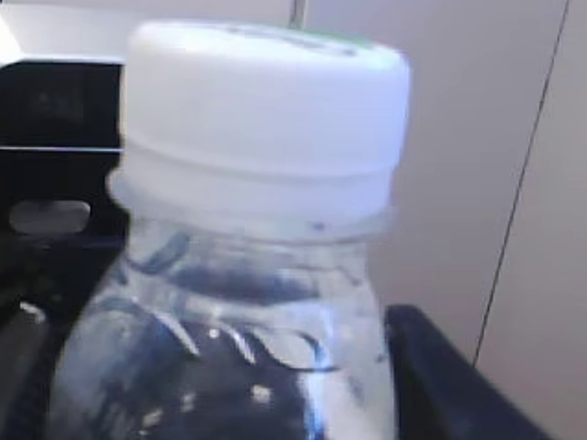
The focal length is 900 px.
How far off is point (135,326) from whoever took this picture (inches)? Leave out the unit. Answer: 3.8
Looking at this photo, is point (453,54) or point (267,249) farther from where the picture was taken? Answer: point (453,54)
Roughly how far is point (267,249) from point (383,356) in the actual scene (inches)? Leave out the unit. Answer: 0.7
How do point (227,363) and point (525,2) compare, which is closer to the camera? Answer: point (227,363)
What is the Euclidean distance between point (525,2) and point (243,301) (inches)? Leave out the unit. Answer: 51.3
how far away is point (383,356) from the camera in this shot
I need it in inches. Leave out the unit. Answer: 4.0
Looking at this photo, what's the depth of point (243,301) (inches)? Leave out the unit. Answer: 3.7
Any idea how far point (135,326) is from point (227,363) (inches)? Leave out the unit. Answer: 0.4
